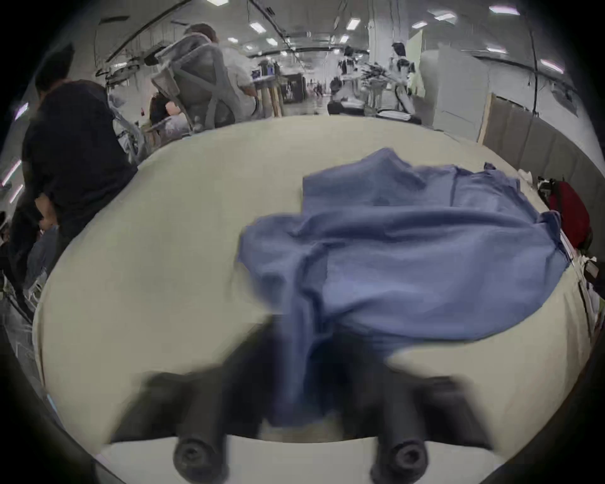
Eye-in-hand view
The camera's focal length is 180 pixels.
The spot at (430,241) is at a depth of 136 millimetres.
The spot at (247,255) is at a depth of 144 millimetres.
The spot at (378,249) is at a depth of 138 millimetres.
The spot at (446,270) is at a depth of 117 millimetres.
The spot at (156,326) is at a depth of 113 millimetres.
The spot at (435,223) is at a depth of 142 millimetres.
